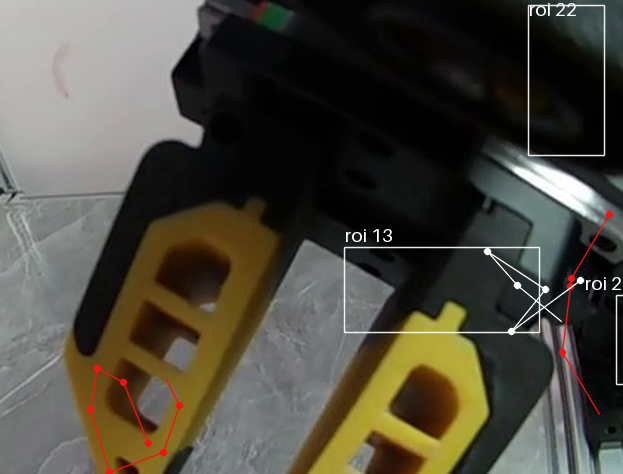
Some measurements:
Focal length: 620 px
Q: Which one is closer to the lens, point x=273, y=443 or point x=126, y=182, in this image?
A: Point x=273, y=443.
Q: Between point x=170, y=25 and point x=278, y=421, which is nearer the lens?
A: Point x=278, y=421.
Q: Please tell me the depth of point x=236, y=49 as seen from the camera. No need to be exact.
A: 11 centimetres.
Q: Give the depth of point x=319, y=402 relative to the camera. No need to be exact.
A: 48 centimetres.
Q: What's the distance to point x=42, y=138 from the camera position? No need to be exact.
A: 81 centimetres.
